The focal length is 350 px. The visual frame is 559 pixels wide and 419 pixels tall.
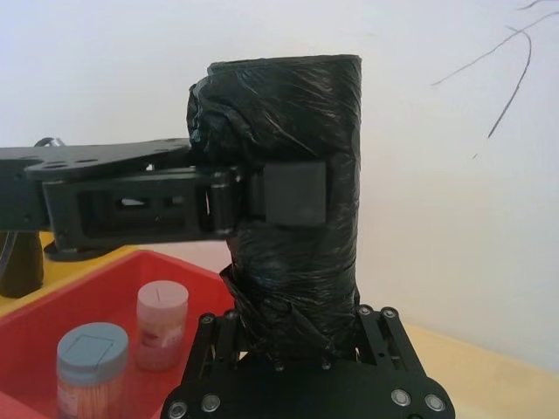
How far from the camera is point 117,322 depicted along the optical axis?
41.6 centimetres

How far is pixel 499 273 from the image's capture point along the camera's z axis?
41.8 cm

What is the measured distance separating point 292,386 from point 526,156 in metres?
0.410

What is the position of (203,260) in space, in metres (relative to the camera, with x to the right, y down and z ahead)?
(-0.117, 0.080, 0.535)

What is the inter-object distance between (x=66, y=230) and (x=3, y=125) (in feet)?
2.178

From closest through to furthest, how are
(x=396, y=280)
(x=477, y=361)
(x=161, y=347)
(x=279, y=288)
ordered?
(x=279, y=288) → (x=161, y=347) → (x=477, y=361) → (x=396, y=280)

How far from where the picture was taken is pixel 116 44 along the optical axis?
0.499 metres

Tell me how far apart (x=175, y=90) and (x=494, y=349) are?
0.550 metres

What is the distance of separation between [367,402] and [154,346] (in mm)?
304

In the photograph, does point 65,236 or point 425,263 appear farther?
point 425,263

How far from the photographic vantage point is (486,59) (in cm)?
37.8

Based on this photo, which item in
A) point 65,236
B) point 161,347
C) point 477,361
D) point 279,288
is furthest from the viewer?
point 477,361

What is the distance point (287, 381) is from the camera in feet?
0.346

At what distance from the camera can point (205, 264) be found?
535 mm

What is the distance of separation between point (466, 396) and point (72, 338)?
41.6 centimetres

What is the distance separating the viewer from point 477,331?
44.0 centimetres

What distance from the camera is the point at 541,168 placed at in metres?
0.385

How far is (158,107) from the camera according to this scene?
0.500m

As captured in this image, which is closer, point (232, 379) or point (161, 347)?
point (232, 379)

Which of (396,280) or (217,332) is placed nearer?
(217,332)

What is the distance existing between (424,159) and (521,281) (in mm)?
190

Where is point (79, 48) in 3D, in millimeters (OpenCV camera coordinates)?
(-303, -243, 517)

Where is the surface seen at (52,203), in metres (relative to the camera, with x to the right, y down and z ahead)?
(-0.067, -0.001, 0.101)
